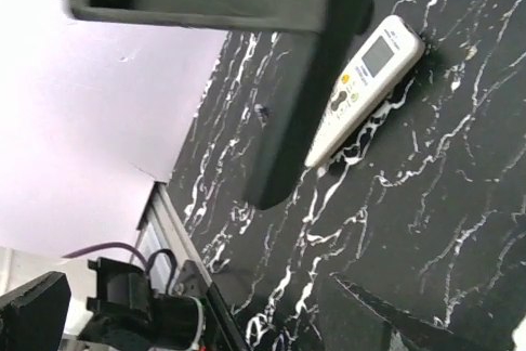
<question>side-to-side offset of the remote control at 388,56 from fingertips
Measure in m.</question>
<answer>Right by 0.140 m</answer>
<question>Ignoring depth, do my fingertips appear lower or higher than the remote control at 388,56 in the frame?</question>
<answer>Lower</answer>
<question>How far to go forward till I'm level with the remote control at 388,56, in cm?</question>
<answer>23.7 cm</answer>
